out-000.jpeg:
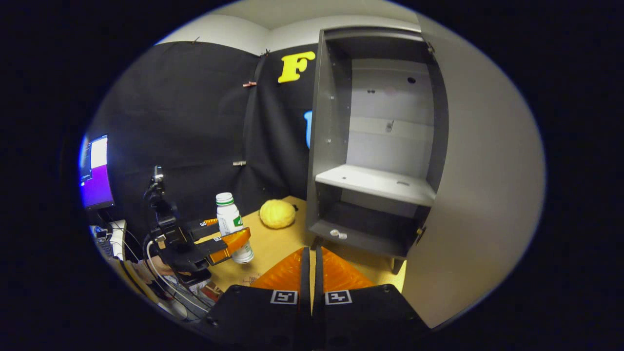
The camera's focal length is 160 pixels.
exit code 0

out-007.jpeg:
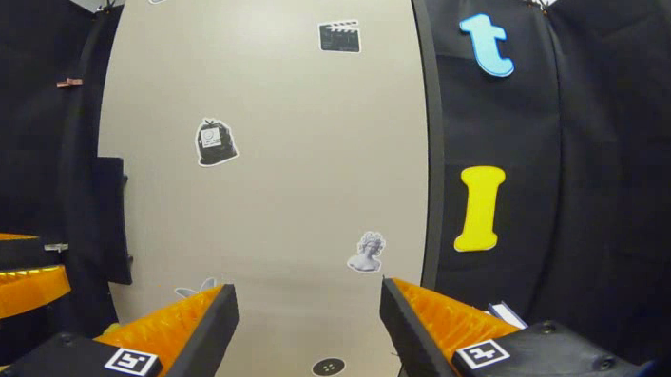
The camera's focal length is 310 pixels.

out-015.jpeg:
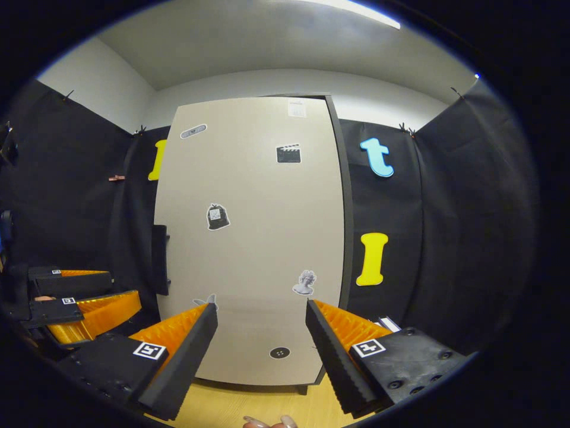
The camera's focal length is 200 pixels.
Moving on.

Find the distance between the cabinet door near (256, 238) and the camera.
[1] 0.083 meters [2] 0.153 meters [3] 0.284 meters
[3] 0.284 meters
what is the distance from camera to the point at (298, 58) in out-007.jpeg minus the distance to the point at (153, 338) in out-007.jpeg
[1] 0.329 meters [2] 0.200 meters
[2] 0.200 meters
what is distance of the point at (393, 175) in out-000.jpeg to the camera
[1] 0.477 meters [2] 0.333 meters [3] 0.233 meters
[1] 0.477 meters
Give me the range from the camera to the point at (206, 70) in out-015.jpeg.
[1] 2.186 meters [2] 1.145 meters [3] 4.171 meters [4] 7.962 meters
[2] 1.145 meters
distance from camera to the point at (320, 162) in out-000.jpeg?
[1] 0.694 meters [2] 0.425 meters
[2] 0.425 meters
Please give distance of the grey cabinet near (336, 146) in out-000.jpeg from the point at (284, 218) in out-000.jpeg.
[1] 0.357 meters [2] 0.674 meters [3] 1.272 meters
[1] 0.357 meters
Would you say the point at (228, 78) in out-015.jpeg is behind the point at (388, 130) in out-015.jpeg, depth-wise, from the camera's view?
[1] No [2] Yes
[2] Yes
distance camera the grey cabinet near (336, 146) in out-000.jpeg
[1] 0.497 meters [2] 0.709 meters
[1] 0.497 meters
